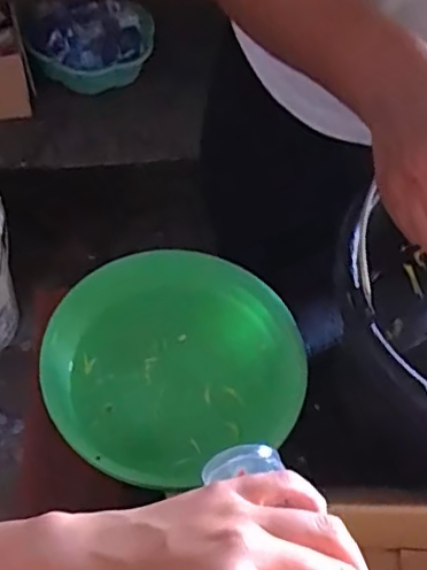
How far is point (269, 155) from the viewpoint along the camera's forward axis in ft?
4.679

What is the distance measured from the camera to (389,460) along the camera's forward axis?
64.3cm

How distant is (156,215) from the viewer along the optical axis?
1.471m

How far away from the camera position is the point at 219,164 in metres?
1.441

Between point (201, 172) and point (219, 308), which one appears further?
point (201, 172)

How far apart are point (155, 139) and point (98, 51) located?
0.210 m

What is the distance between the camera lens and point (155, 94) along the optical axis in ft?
4.563

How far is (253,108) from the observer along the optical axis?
1379 mm

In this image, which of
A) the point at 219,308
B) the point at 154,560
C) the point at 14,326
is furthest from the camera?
the point at 14,326

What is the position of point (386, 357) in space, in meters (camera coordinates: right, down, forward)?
(0.117, 0.052, 0.457)

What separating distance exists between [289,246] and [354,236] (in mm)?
1028

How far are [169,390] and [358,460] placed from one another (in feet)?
0.668

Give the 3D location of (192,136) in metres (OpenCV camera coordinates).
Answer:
(-0.045, -0.288, 1.406)

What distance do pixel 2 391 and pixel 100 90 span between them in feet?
2.095

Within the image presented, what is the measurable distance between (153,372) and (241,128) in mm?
864

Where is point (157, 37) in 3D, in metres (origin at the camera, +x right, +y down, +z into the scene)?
(-0.115, -0.486, 1.443)

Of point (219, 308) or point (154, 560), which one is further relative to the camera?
point (219, 308)

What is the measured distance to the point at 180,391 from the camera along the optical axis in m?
0.632

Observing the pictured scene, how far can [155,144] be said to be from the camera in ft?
4.623

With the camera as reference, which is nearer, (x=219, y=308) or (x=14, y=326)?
(x=219, y=308)

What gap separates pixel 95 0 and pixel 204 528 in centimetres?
126.7

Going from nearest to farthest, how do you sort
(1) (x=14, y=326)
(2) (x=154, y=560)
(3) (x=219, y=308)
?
(2) (x=154, y=560) → (3) (x=219, y=308) → (1) (x=14, y=326)

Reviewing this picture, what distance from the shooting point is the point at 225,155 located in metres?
1.434
